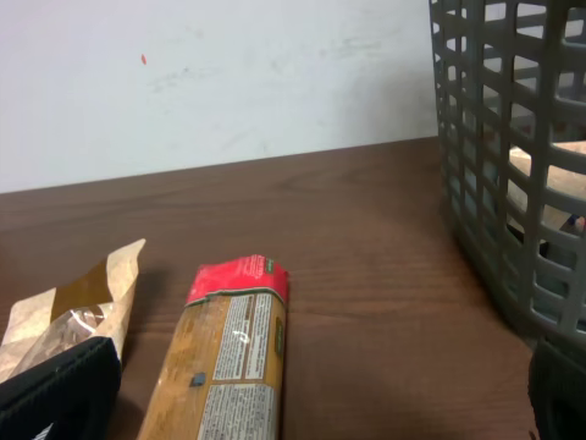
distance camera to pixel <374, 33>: 0.534 m
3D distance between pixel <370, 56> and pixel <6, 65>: 0.508 m
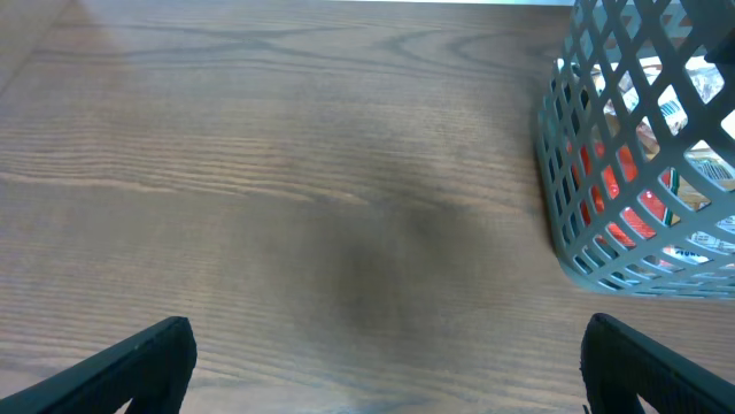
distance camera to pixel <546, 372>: 0.321 m
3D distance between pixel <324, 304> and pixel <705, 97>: 0.307 m
